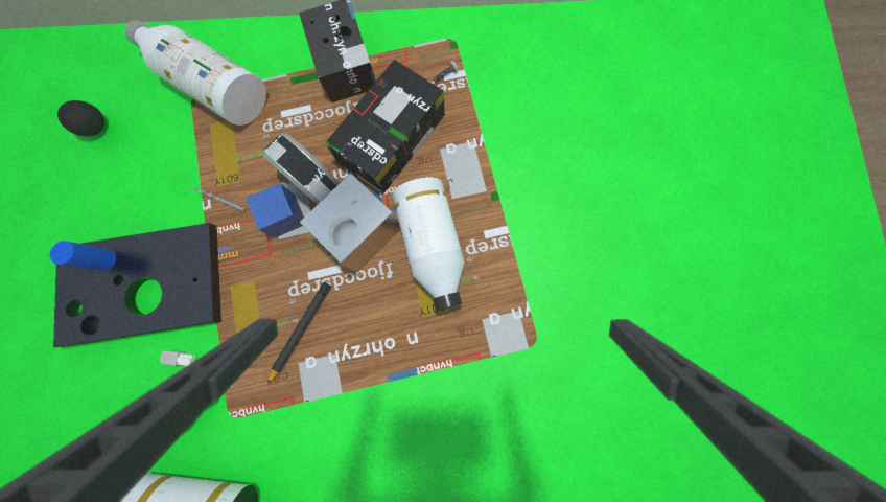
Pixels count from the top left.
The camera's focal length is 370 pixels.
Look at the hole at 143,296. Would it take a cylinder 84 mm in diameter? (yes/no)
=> No
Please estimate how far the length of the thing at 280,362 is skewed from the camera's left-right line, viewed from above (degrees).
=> 61°
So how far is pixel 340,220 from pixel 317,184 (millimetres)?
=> 46 mm
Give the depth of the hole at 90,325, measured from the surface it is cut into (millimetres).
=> 9 mm
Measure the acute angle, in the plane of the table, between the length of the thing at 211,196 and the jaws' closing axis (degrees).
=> 24°
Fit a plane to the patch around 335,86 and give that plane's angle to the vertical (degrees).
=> 0°
